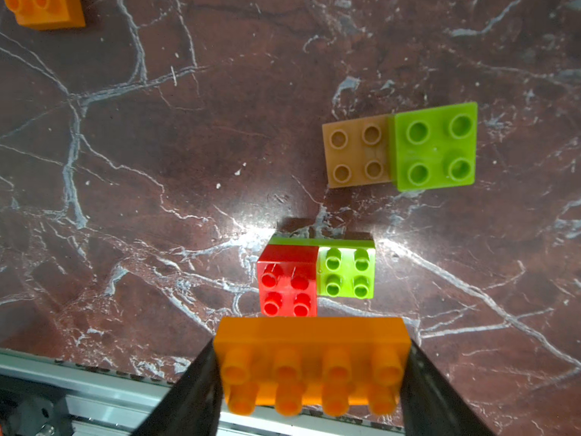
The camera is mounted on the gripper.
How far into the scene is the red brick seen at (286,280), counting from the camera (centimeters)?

about 13.8 cm

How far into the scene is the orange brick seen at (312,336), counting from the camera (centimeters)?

about 8.4 cm

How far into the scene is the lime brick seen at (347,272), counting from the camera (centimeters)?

about 15.0 cm

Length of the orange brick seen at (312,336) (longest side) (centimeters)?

about 5.8 cm

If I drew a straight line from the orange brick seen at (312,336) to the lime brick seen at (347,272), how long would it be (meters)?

about 0.070 m

